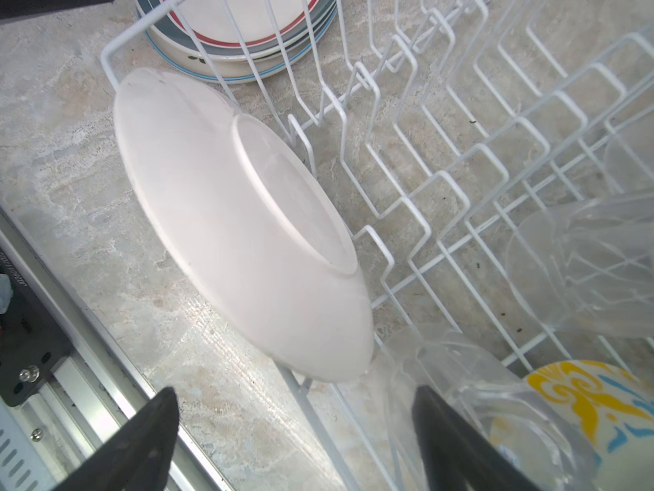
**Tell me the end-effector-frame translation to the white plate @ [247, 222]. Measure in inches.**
left: 0.6; up: 2.0; forward: 1.1

